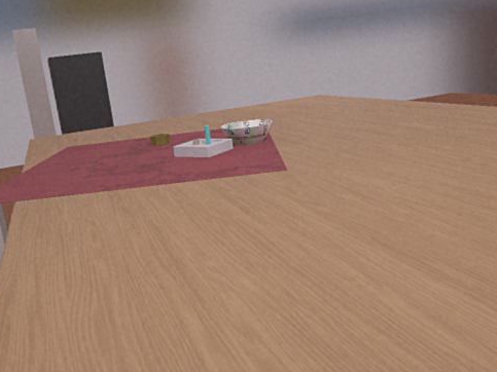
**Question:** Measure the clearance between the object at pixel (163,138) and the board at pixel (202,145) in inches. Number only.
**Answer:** 4.3

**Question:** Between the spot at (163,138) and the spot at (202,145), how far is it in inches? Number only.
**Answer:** 7.1

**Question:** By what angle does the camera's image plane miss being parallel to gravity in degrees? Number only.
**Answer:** 14

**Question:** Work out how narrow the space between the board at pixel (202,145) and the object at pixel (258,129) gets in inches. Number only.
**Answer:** 0.4

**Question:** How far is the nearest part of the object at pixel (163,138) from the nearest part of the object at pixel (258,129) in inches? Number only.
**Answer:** 5.2

